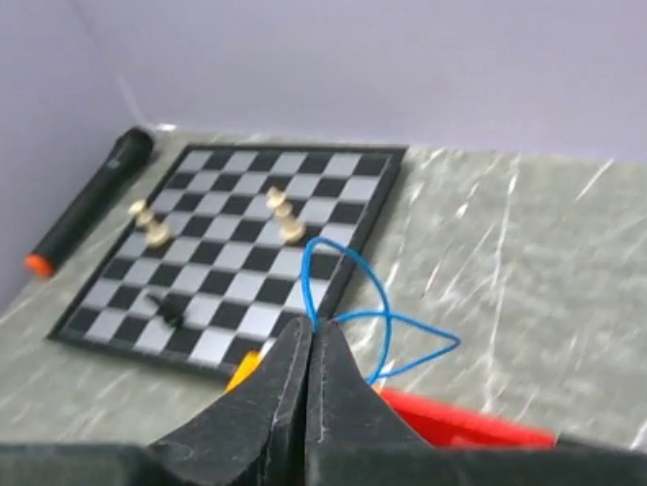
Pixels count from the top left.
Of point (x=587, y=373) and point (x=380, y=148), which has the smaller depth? Point (x=587, y=373) is the nearer one.
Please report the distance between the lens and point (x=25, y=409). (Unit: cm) 66.4 cm or so.
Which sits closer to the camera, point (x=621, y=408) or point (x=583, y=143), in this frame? Point (x=621, y=408) is in front.
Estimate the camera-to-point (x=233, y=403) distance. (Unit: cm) Depth: 9.5 cm.
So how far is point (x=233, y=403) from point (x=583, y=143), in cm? 61.7 cm
